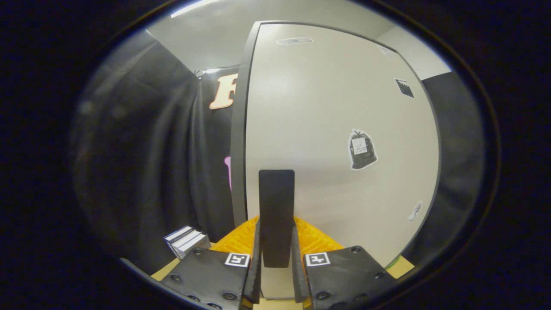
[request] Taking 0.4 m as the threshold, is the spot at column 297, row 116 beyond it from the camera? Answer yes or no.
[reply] no
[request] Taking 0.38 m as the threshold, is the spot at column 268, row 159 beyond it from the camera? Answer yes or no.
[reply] no
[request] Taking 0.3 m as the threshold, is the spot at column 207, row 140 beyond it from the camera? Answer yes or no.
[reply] yes
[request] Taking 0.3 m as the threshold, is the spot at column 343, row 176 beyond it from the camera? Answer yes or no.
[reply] no
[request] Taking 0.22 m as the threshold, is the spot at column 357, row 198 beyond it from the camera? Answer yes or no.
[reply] no
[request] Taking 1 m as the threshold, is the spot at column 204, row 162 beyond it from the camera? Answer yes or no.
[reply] no
